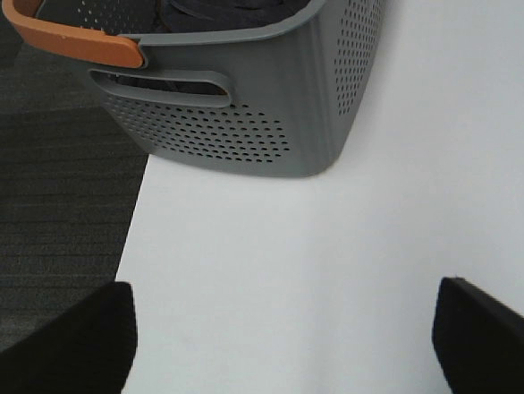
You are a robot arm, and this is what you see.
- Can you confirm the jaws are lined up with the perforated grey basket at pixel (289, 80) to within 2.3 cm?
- no
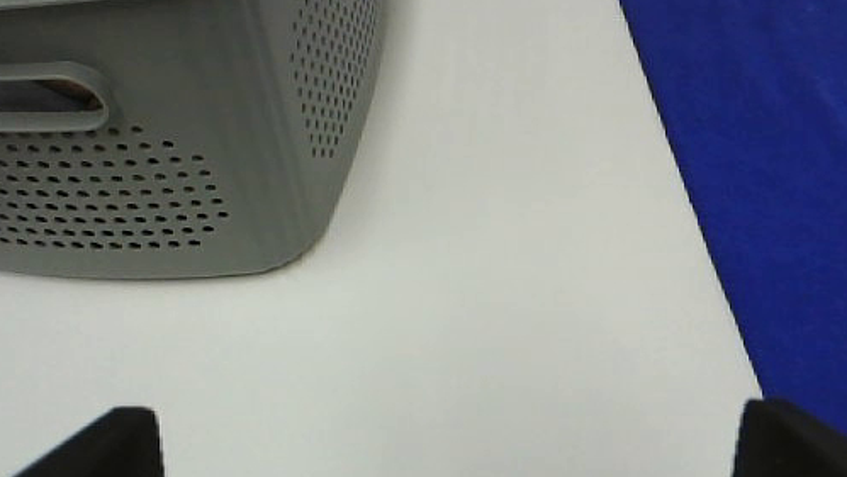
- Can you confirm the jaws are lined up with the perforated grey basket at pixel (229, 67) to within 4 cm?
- no
